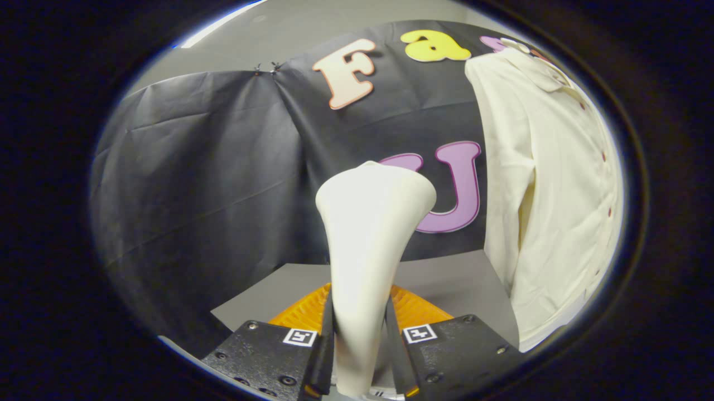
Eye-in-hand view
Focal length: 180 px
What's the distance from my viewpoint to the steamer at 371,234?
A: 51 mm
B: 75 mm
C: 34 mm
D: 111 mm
D
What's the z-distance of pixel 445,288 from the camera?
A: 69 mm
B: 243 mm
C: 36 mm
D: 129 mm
B
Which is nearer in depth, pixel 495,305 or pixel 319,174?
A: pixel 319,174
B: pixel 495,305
B
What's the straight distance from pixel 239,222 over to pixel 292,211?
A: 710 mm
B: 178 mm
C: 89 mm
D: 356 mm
B
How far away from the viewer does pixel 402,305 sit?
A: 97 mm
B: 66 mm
A
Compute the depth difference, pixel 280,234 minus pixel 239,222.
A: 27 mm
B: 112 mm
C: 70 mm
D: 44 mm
C
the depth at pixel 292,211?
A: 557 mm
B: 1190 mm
A
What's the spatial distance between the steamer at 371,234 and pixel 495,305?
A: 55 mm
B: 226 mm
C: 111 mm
B
